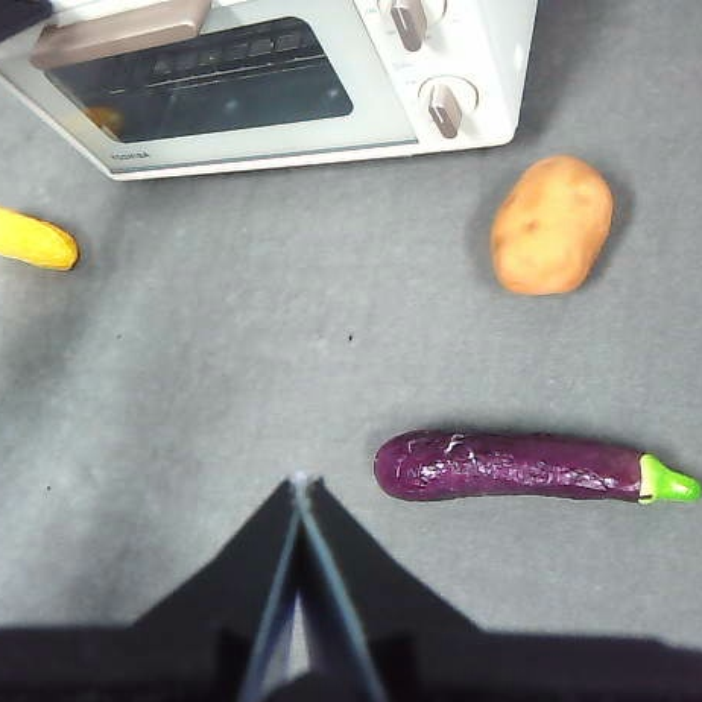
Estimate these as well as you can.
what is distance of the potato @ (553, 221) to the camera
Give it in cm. 39.9cm
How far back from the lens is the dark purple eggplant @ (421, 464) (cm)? 39.3cm
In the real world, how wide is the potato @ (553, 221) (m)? 0.062m
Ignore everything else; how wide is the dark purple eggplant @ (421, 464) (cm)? 3.2cm
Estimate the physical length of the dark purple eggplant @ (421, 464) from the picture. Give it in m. 0.158m
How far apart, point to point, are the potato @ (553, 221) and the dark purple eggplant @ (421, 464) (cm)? 16.1cm
